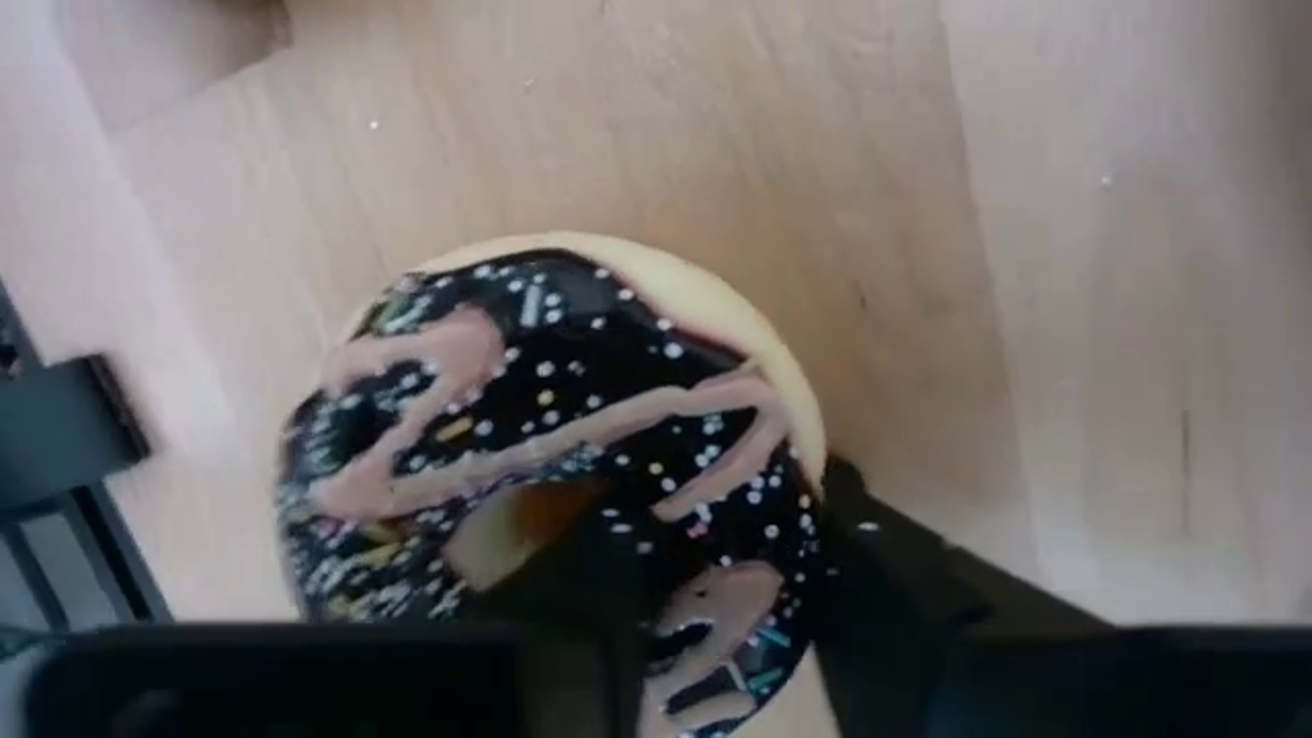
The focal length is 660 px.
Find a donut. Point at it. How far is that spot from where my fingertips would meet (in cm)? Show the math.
Where the fingertips would meet: at (725, 486), depth ≈ 10.9 cm
Donut: at (558, 376), depth ≈ 7.6 cm
Forward = object depth - fingertip depth = 7.6 - 10.9 = -3.3 cm
Right of the fingertips ≈ -2.2 cm
Down from the fingertips ≈ -1.8 cm
Straight-line distance = √(forward² + right² + down²) = √((-3.3)² + (-2.2)² + (-1.8)²) = 4.4 cm
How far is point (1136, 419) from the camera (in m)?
0.09
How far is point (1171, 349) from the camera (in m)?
0.09
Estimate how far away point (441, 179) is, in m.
0.10
